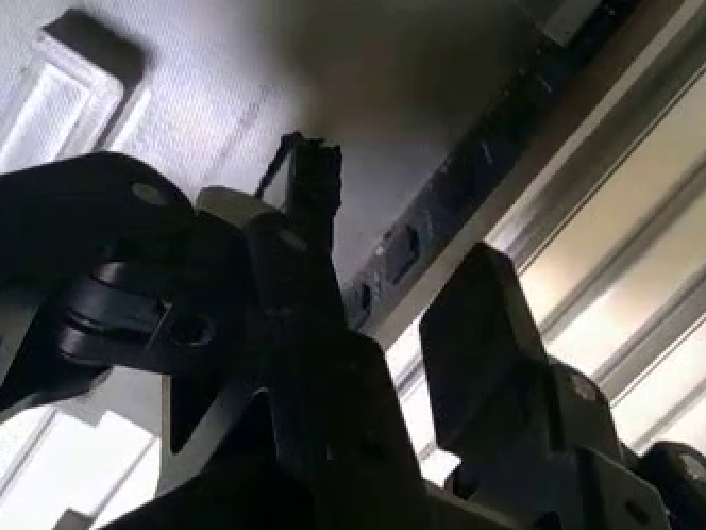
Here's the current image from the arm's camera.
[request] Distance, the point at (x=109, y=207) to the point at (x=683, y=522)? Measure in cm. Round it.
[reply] Close to 8 cm.
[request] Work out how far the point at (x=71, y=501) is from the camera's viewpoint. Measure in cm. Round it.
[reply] Roughly 21 cm from the viewpoint.
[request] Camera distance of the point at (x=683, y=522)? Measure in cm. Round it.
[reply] 10 cm.
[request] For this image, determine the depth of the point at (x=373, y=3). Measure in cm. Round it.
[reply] 15 cm, roughly.
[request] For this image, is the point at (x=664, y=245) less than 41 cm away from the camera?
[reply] yes
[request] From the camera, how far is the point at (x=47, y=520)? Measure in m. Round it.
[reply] Depth: 0.22 m.
